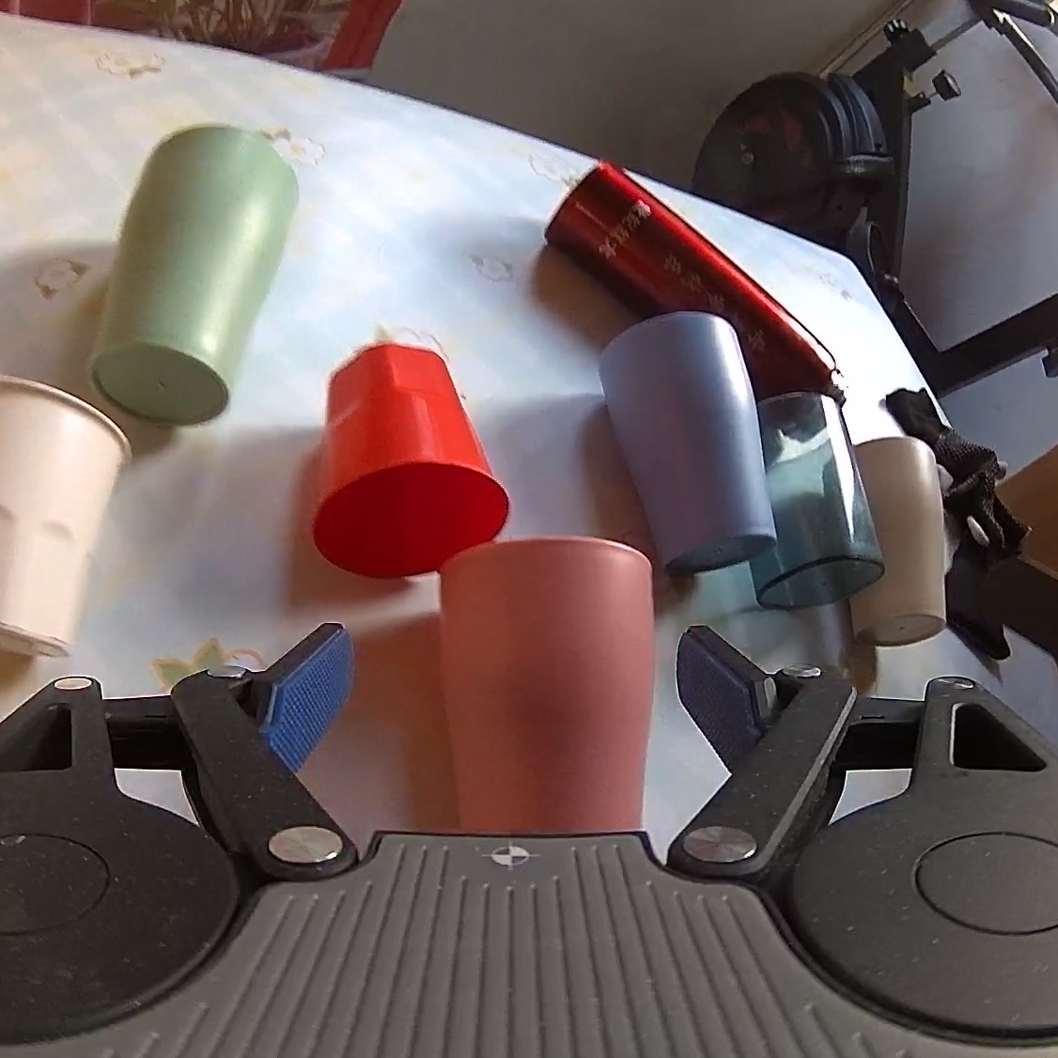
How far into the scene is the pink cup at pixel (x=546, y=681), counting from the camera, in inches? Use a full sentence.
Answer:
In this image, the depth of the pink cup at pixel (x=546, y=681) is roughly 6.5 inches.
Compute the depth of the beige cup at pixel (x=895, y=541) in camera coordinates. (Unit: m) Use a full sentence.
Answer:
The distance from the camera to the beige cup at pixel (x=895, y=541) is 0.325 metres.
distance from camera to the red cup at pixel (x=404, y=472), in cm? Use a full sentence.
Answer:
The red cup at pixel (x=404, y=472) lies at roughly 20.3 centimetres from the camera.
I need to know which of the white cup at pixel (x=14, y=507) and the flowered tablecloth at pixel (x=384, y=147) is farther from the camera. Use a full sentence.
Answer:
Between the white cup at pixel (x=14, y=507) and the flowered tablecloth at pixel (x=384, y=147), the more distant from the lens is the flowered tablecloth.
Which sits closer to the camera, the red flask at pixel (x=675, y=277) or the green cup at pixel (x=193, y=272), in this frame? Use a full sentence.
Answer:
Comparing how far the red flask at pixel (x=675, y=277) and the green cup at pixel (x=193, y=272) are from the camera, the nearer is the green cup.
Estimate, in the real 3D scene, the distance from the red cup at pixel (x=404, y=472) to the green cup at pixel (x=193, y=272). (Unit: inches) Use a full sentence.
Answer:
The distance separating the red cup at pixel (x=404, y=472) and the green cup at pixel (x=193, y=272) is roughly 4.0 inches.
